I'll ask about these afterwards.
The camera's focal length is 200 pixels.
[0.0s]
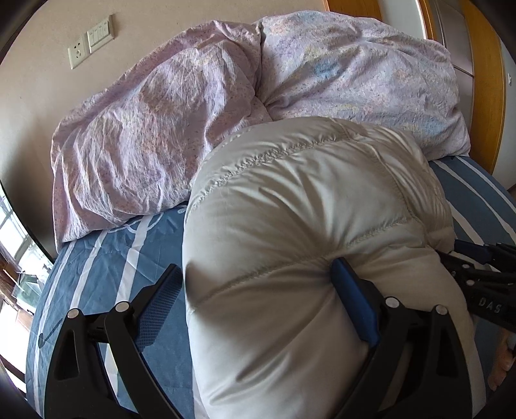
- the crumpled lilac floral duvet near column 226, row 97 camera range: 10.9 inches
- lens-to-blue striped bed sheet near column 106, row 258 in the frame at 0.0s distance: 11.2 inches
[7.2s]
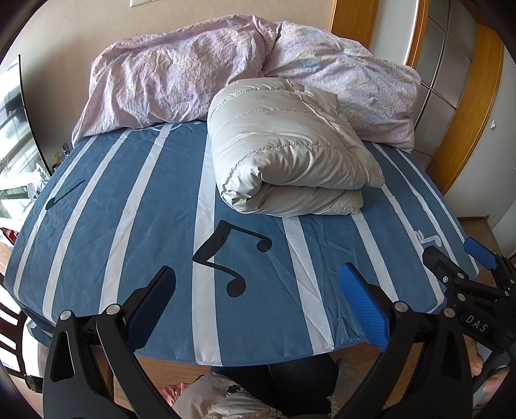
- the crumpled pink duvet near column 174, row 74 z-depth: 16.1 inches
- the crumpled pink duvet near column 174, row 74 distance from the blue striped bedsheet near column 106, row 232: 16.8 inches
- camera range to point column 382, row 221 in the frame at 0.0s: 4.5 inches
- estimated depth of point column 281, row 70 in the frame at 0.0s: 11.4 inches
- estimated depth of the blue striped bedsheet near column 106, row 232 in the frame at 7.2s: 9.9 inches
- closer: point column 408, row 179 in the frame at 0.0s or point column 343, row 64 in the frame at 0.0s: point column 408, row 179 in the frame at 0.0s
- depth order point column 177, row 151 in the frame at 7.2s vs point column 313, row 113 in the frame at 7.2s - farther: point column 177, row 151 in the frame at 7.2s
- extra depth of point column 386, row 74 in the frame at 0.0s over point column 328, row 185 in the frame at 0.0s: 4.7 inches
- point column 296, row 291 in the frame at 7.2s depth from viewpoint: 9.3 inches
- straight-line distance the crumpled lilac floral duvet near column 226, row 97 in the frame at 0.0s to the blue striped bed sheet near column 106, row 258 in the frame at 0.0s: 13.9 inches
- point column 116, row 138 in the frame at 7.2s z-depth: 17.3 inches
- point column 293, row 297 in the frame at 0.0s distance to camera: 3.7 inches
